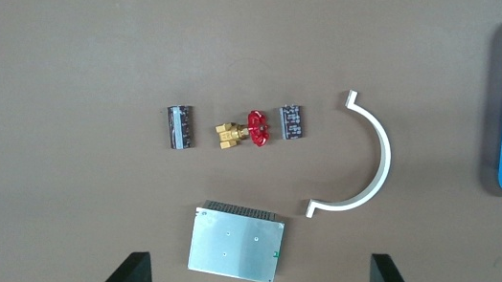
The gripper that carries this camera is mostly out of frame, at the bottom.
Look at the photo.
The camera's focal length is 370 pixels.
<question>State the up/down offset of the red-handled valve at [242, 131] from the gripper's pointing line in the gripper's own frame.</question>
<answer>Up: 3.3 centimeters</answer>
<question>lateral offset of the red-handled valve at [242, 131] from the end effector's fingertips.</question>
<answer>Left: 4.9 centimeters</answer>
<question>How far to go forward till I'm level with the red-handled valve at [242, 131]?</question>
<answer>37.4 centimeters</answer>
